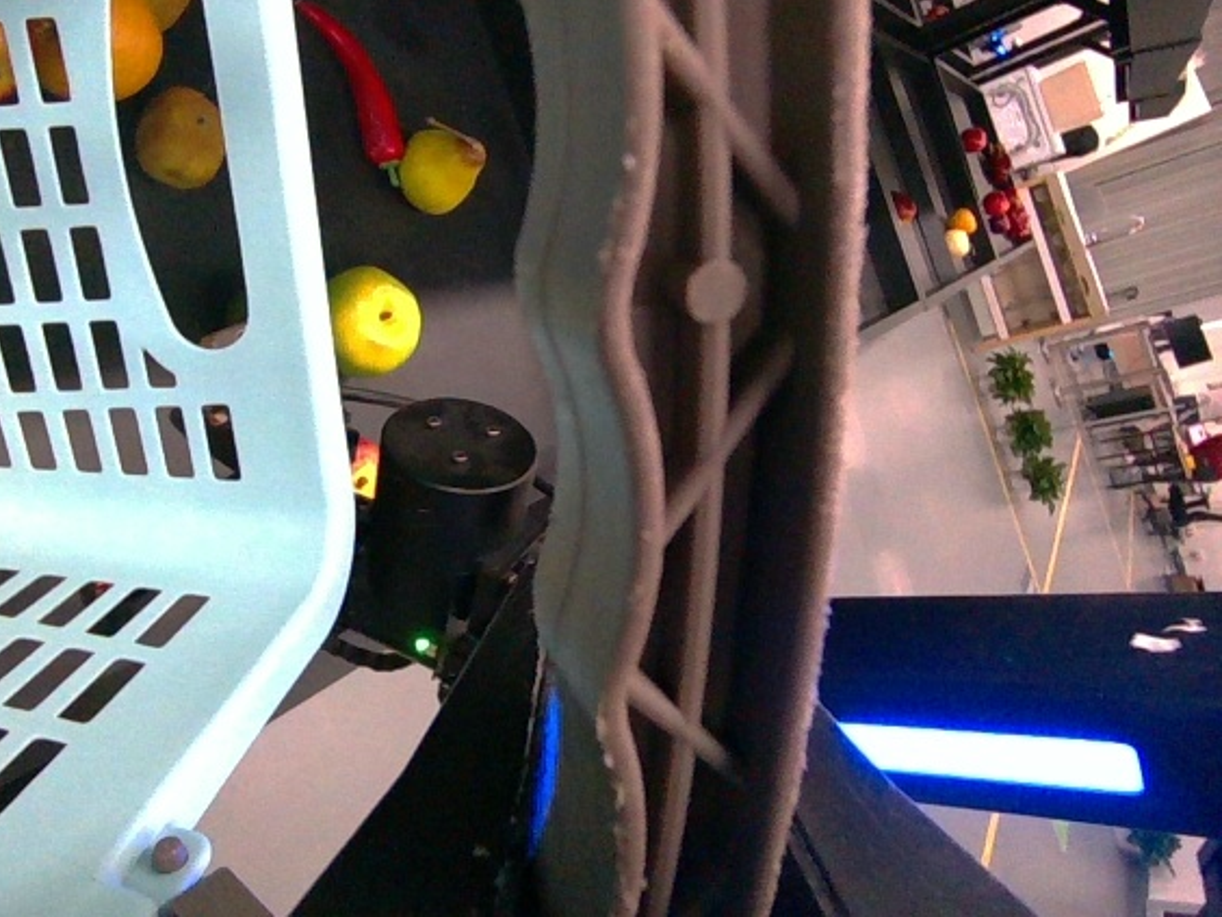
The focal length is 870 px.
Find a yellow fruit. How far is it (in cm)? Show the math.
Pixel: (373, 321)
Opposite edges: (371, 267), (384, 374)
Span in pixels = √((384 - 371)² + (374 - 267)²) = 108 px
True span ≈ 7.8 cm
Depth = focal length × true span / span in pixels = 870 × 7.8 / 108 = 62.8 cm
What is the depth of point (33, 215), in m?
0.247
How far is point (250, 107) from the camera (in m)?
0.222
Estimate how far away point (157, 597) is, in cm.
23.8
